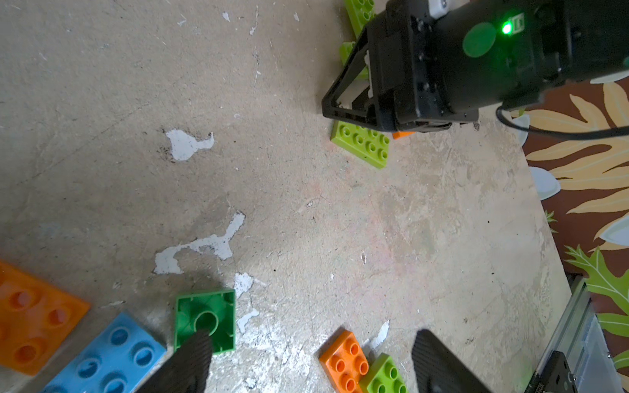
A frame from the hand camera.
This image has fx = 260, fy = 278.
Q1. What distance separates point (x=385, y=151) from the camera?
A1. 10.2 in

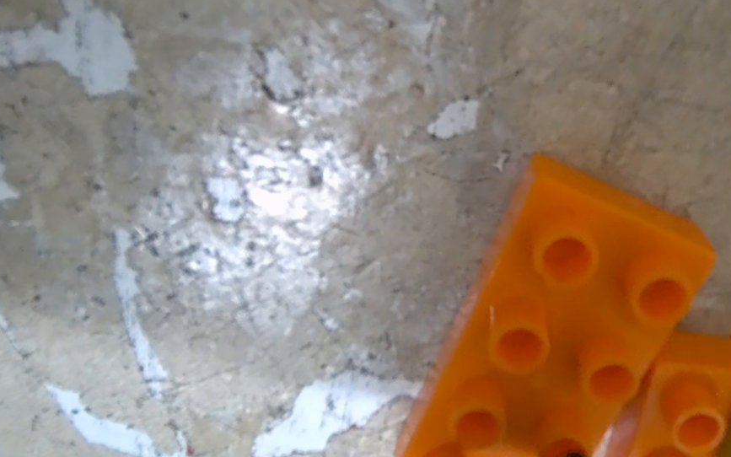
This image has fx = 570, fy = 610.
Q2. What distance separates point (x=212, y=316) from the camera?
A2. 4.4 in

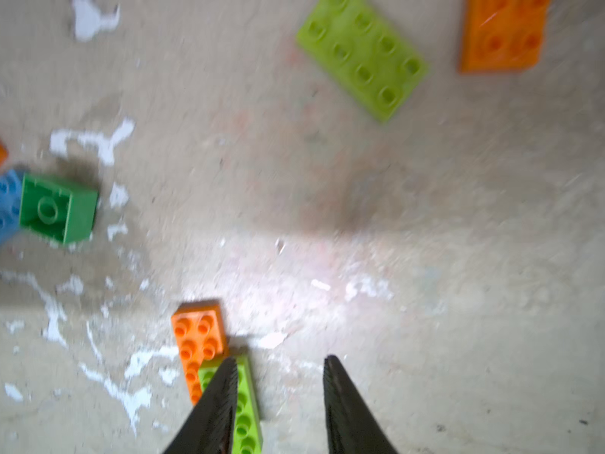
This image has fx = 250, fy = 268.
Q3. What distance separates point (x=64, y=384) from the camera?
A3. 7.3 in

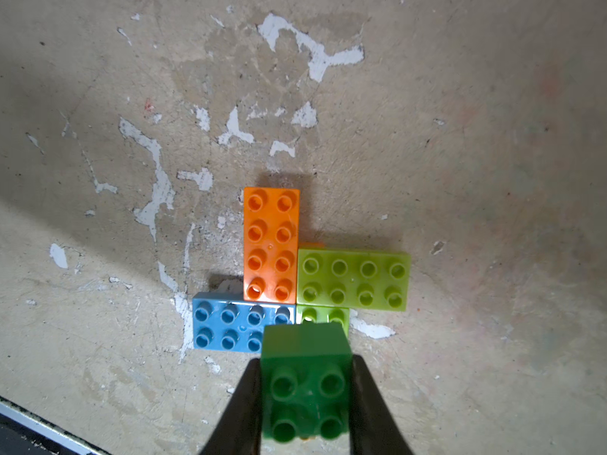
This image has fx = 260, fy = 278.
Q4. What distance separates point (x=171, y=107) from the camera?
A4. 6.2 in

